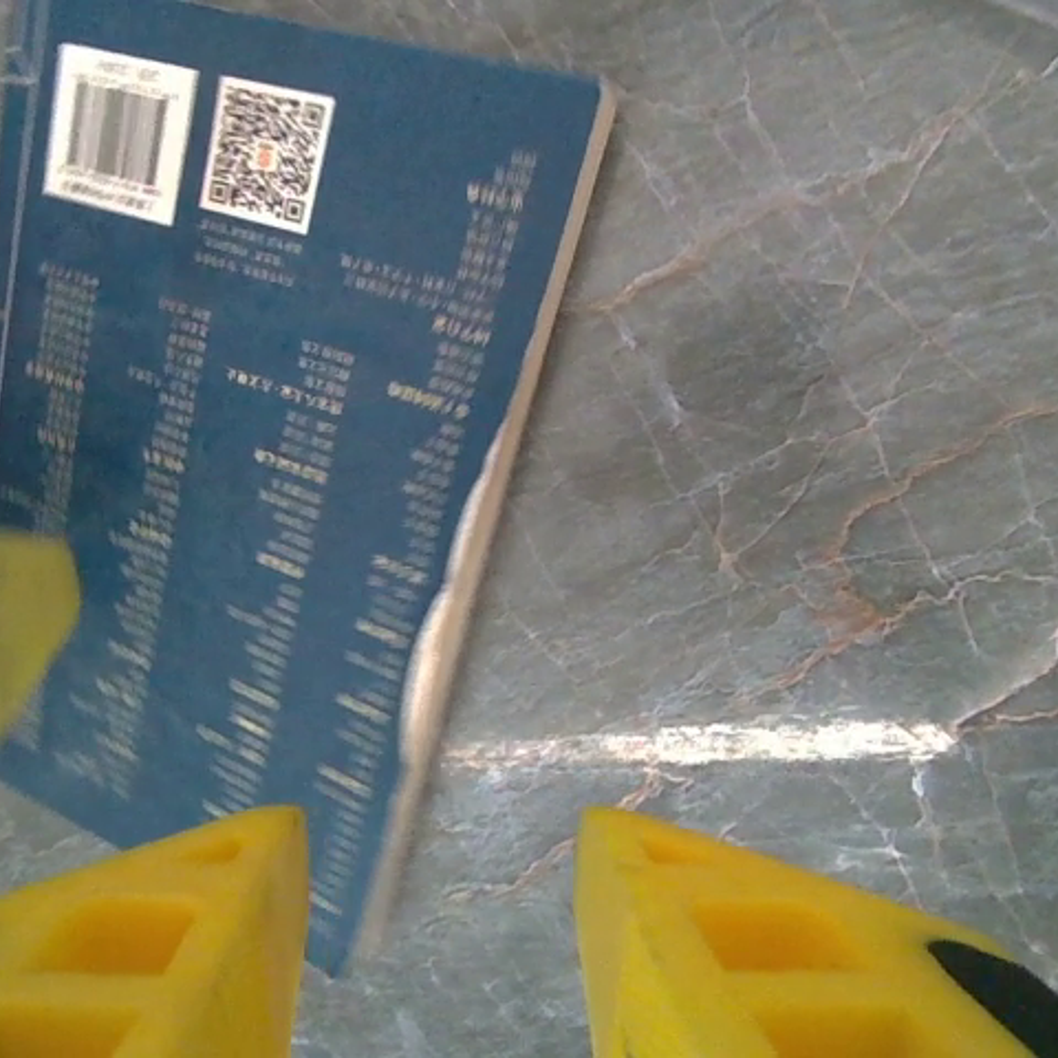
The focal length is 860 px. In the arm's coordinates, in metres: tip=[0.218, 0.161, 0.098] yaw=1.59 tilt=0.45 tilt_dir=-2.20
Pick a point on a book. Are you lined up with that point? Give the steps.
Book: at (283, 247)
Going straight down, the gripper lands at: (595, 624)
Gap right in the image ≈ -0.063 m
Gap up in the image ≈ 0.074 m
Image right, in the arm's axes = (cos(yaw), sin(yaw)) = (cos(1.59), sin(1.59)) = (-0.019, 1.000)
Image up, in the arm's axes = (-sin(yaw), cos(yaw)) = (-1.000, -0.019)
Move = gap right × image right + gap up × image up = -0.063 × (-0.019, 1.000) + 0.074 × (-1.000, -0.019) = (-0.073, -0.064) m
Target = tip + move = (0.218, 0.161) + (-0.073, -0.064) = (0.145, 0.097) m
Length of the move = √((-0.073)² + (-0.064)²) = 0.097 m
Lined up (within 0.02 m)? 0.097 ≥ 0.02, so no
